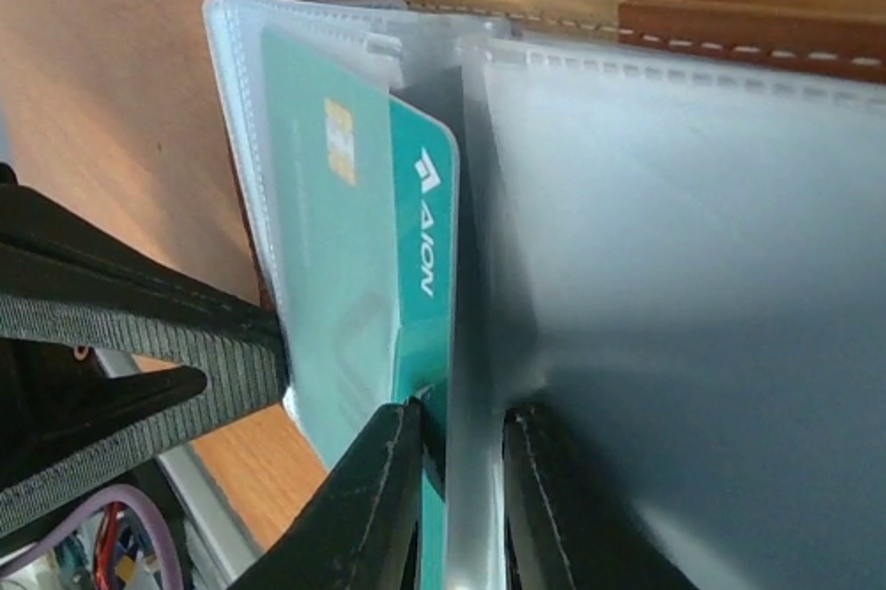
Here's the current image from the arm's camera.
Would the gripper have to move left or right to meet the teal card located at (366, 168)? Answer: Left.
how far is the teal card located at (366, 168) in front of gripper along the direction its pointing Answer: 1.6 cm.
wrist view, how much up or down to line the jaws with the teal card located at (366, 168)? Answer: 3.4 cm up.
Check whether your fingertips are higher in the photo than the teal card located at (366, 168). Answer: No.
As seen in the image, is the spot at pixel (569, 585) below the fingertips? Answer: Yes.
